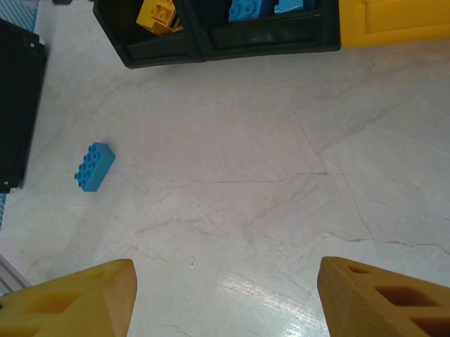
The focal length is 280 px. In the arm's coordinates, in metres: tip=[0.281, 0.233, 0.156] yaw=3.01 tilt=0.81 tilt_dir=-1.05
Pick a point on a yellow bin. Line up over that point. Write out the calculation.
Yellow bin: at (370, 22)
Spot straight below the gripper: (327, 238)
Offset right in the picture ≈ 0.047 m
Offset up in the picture ≈ 0.135 m
Picture right, in the arm's axes = (cos(yaw), sin(yaw)) = (cos(3.01), sin(3.01)) = (-0.991, 0.131)
Picture up, in the arm's axes = (-sin(yaw), cos(yaw)) = (-0.131, -0.991)
Move = offset right × picture right + offset up × picture up = 0.047 × (-0.991, 0.131) + 0.135 × (-0.131, -0.991) = (-0.064, -0.128) m
Goal = tip + move = (0.281, 0.233) + (-0.064, -0.128) = (0.217, 0.105) m
Length of the move = √((-0.064)² + (-0.128)²) = 0.143 m
Already lined up (within 0.02 m)? 0.143 ≥ 0.02, so no
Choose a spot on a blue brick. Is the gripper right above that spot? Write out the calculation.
Blue brick: at (97, 161)
Spot straight below the gripper: (327, 238)
Offset right in the picture ≈ -0.280 m
Offset up in the picture ≈ 0.089 m
Picture right, in the arm's axes = (cos(yaw), sin(yaw)) = (cos(3.01), sin(3.01)) = (-0.991, 0.131)
Picture up, in the arm's axes = (-sin(yaw), cos(yaw)) = (-0.131, -0.991)
Move = offset right × picture right + offset up × picture up = -0.280 × (-0.991, 0.131) + 0.089 × (-0.131, -0.991) = (0.266, -0.125) m
Goal = tip + move = (0.281, 0.233) + (0.266, -0.125) = (0.547, 0.108) m
Length of the move = √(0.266² + (-0.125)²) = 0.294 m
Lined up (within 0.02 m)? 0.294 ≥ 0.02, so no
